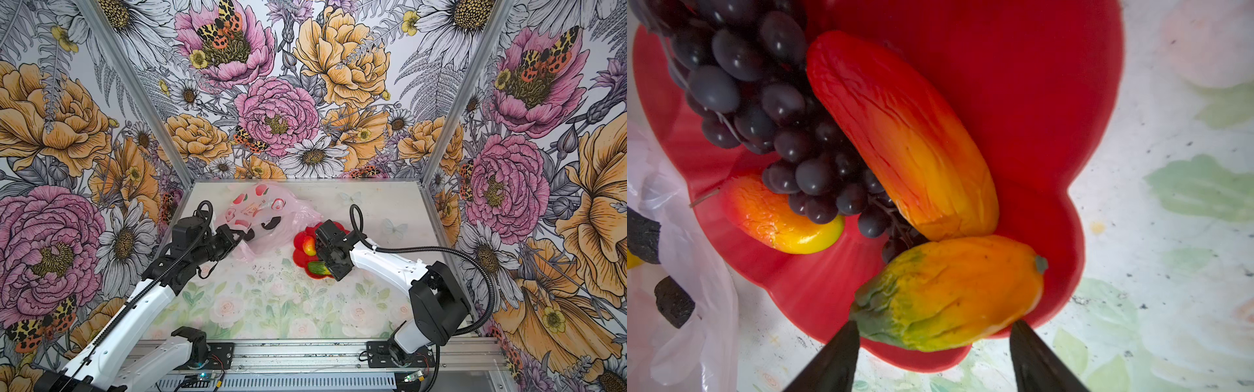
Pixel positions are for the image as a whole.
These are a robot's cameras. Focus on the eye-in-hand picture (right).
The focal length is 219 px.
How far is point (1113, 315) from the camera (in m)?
0.145
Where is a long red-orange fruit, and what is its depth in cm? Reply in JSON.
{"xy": [898, 135], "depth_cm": 9.5}
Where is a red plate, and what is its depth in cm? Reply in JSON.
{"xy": [1051, 101], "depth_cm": 8.1}
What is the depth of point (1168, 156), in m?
0.106
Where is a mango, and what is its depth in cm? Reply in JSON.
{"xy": [953, 292], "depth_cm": 8.9}
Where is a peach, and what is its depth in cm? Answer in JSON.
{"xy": [780, 220], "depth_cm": 14.4}
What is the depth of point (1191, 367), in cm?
14.2
